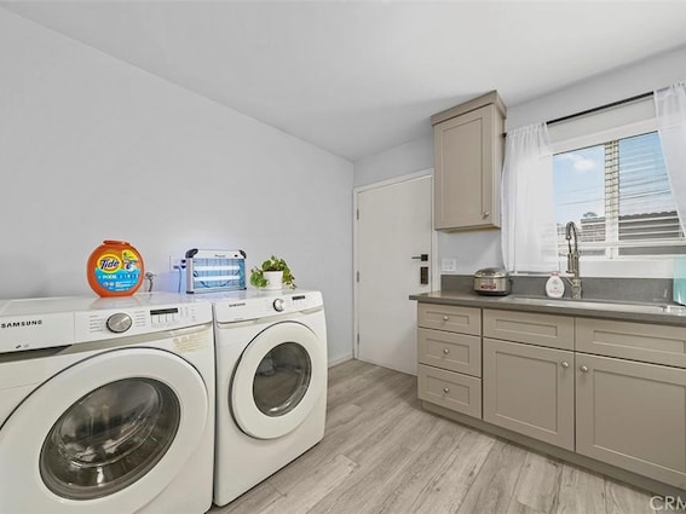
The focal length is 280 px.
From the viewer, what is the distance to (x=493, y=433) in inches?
71.2

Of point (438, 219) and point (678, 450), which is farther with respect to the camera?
point (438, 219)

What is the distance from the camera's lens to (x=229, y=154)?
2113 millimetres

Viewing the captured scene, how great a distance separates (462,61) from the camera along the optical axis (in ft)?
5.52

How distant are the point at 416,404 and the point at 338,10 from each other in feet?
8.39

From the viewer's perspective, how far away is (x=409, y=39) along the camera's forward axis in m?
1.50

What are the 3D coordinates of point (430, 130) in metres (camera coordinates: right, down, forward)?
(0.78, -1.16, 2.54)

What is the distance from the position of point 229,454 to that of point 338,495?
0.55 metres

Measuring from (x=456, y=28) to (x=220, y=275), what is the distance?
199 centimetres

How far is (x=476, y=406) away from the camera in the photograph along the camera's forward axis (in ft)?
5.96

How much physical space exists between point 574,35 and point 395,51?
3.06 feet

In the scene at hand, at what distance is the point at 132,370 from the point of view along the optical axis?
35.8 inches

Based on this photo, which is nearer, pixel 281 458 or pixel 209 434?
pixel 209 434

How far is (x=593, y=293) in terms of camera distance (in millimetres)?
1850

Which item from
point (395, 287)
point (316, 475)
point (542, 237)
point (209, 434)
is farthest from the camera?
point (395, 287)

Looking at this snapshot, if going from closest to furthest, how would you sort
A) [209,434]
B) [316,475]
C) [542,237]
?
[209,434]
[316,475]
[542,237]

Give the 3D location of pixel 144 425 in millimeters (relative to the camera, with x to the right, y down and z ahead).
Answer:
(-800, 675, 1077)

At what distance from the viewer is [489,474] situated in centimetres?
147

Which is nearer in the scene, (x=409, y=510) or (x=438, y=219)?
(x=409, y=510)

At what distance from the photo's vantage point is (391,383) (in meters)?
2.55

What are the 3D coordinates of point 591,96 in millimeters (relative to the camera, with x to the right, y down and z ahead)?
(1631, -1064, 1883)

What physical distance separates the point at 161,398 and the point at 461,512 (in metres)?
1.38

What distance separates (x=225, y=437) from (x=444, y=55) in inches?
90.9
